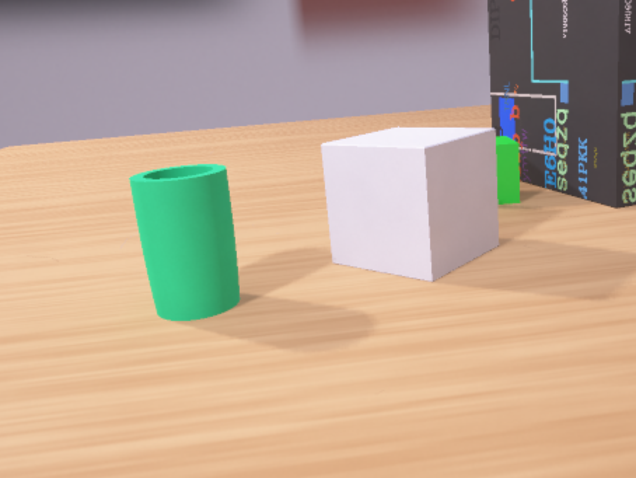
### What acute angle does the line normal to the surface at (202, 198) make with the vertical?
Around 90°

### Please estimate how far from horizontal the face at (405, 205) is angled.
Around 90°

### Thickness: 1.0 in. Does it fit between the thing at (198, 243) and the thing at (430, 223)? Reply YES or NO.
YES

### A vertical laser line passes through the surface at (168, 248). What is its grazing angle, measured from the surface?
Around 1°

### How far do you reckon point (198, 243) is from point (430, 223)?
Around 3.4 in

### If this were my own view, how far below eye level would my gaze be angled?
Around 15°

